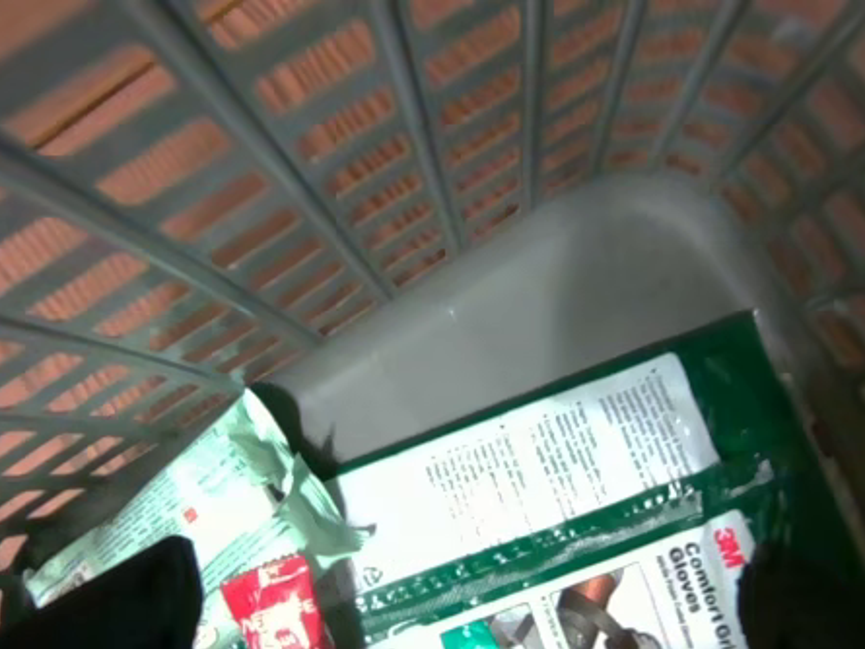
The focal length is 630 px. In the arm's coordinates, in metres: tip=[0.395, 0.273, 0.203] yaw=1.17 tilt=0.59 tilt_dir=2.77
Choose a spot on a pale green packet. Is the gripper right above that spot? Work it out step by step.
Pale green packet: pixel (238, 496)
Where the gripper would land: (470, 485)
Offset right in the image ~ -0.093 m
Offset up in the image ~ -0.004 m
Image right, in the arm's axes = (cos(yaw), sin(yaw)) = (cos(1.17), sin(1.17)) = (0.390, 0.921)
Image up, in the arm's axes = (-sin(yaw), cos(yaw)) = (-0.921, 0.390)
Move = offset right * image right + offset up * image up = -0.093 * (0.390, 0.921) + (-0.004) * (-0.921, 0.390) = (-0.033, -0.087) m
New position = tip + move = (0.395, 0.273) + (-0.033, -0.087) = (0.362, 0.186) m
Distance to move = sqrt((-0.033)**2 + (-0.087)**2) = 0.093 m
Lined up (within 0.02 m)? 0.093 >= 0.02, so no
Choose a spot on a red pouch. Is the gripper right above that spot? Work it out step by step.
Red pouch: pixel (269, 593)
Where the gripper would land: (470, 485)
Offset right in the image ~ -0.076 m
Offset up in the image ~ -0.040 m
Image right, in the arm's axes = (cos(yaw), sin(yaw)) = (cos(1.17), sin(1.17)) = (0.390, 0.921)
Image up, in the arm's axes = (-sin(yaw), cos(yaw)) = (-0.921, 0.390)
Move = offset right * image right + offset up * image up = -0.076 * (0.390, 0.921) + (-0.040) * (-0.921, 0.390) = (0.007, -0.086) m
New position = tip + move = (0.395, 0.273) + (0.007, -0.086) = (0.402, 0.187) m
Distance to move = sqrt(0.007**2 + (-0.086)**2) = 0.086 m
Lined up (within 0.02 m)? 0.086 >= 0.02, so no
